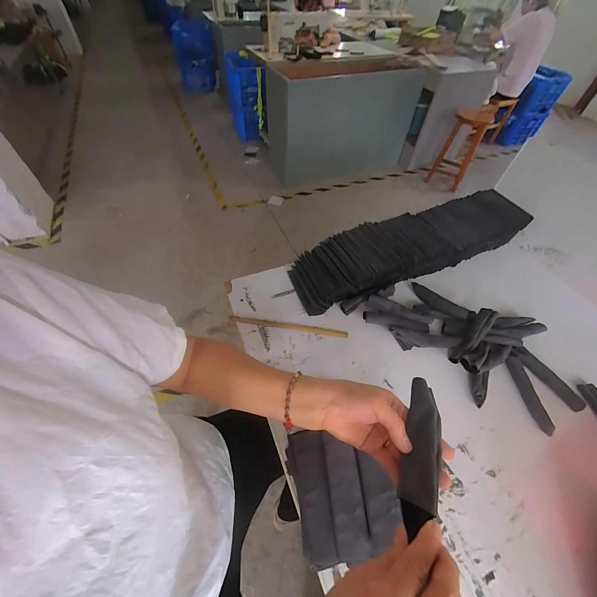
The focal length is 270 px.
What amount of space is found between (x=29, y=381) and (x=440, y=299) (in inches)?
27.43

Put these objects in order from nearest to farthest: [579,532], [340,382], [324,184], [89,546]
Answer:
1. [89,546]
2. [340,382]
3. [579,532]
4. [324,184]

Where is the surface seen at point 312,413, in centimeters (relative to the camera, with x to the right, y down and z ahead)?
(1.6, 13.7, 31.4)

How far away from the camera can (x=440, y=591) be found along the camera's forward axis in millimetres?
187

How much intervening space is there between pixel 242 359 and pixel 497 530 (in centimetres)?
46.9

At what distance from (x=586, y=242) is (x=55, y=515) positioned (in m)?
1.084

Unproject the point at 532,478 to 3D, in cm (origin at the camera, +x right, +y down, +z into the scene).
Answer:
(39.2, 30.1, 44.4)

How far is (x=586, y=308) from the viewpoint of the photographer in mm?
676

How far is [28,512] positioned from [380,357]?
0.527 metres

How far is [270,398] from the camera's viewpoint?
0.331m

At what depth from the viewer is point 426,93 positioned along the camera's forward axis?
85.30 inches

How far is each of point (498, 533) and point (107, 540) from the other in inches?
20.64

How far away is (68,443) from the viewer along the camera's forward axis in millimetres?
180

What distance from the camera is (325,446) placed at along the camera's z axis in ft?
1.324

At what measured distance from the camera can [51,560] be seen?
169 millimetres

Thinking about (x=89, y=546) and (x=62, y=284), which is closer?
(x=89, y=546)

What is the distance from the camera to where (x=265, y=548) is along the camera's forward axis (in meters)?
0.943

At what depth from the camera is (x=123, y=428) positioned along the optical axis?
21.8 cm

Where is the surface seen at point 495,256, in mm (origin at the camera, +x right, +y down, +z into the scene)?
(602, -129, 812)

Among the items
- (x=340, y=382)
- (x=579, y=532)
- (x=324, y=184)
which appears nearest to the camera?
(x=340, y=382)

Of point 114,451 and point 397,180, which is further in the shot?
point 397,180

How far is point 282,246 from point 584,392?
69.02 inches

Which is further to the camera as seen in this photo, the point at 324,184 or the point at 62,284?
the point at 324,184
